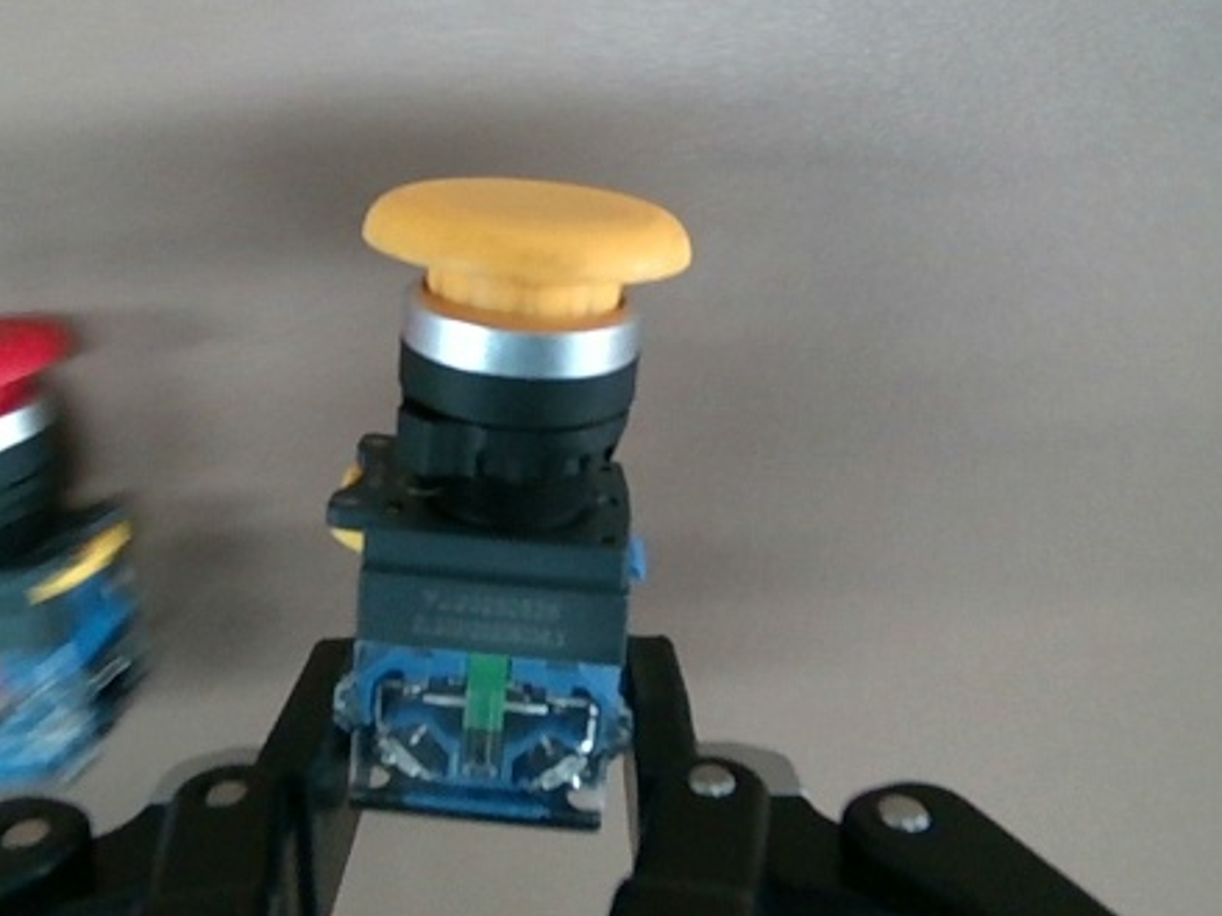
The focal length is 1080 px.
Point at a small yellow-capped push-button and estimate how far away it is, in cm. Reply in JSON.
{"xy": [530, 254], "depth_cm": 12.4}
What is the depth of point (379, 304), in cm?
20.2
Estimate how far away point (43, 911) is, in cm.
10.2
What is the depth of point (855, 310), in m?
0.204
